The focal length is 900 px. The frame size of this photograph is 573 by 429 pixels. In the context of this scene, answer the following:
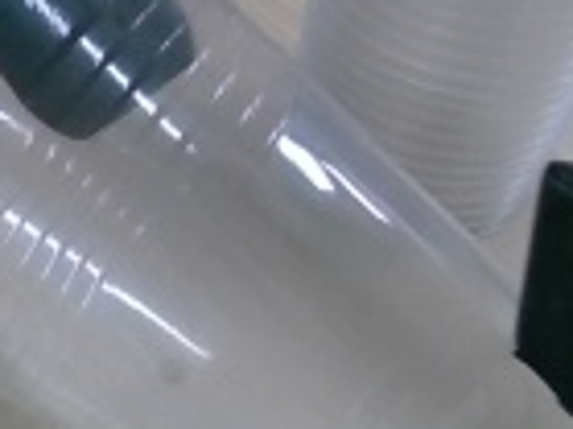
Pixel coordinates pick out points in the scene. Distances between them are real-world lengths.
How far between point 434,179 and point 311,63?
42mm

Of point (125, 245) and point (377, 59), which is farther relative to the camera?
point (377, 59)

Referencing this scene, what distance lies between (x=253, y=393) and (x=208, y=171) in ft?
0.109

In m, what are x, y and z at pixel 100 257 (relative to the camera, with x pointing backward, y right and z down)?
(-0.122, -0.025, 0.006)

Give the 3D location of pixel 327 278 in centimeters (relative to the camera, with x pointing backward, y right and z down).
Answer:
(-13.4, 0.5, 0.9)

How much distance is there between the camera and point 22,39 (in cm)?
11.3

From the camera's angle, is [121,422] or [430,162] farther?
[430,162]

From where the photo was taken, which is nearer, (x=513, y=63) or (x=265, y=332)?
(x=265, y=332)

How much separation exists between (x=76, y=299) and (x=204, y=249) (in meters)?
0.019

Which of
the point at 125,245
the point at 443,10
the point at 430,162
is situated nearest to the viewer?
the point at 125,245

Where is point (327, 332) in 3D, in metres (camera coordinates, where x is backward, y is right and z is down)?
(-0.135, 0.005, 0.017)

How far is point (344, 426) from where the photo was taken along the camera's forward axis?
139mm

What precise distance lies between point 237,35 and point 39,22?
3.2 centimetres

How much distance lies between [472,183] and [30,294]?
13.7 centimetres

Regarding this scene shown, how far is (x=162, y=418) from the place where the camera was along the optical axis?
0.433ft

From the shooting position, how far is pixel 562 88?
221mm

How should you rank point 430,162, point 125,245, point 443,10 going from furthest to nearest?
point 430,162 → point 443,10 → point 125,245

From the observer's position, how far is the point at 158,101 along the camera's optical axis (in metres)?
0.121

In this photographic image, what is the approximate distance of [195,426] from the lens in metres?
0.133

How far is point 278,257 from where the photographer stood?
0.428ft

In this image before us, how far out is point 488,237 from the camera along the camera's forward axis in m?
0.251

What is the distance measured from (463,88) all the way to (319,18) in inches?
1.64

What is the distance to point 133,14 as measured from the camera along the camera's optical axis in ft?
0.391
